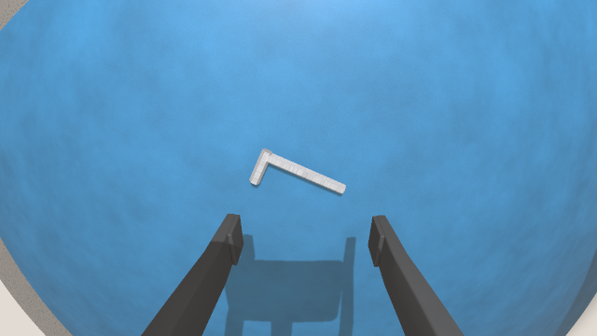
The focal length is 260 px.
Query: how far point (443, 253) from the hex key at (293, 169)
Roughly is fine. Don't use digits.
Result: fifteen centimetres
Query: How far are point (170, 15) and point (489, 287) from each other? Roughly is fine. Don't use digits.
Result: thirty-eight centimetres
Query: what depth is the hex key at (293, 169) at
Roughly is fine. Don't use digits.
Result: sixteen centimetres
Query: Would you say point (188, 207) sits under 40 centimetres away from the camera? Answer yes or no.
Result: yes
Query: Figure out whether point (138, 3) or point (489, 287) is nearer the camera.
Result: point (138, 3)
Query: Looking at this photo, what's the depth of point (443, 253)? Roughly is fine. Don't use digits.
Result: nineteen centimetres
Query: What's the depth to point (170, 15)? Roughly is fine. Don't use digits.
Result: twelve centimetres
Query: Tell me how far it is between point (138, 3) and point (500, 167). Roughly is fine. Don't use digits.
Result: twenty-eight centimetres
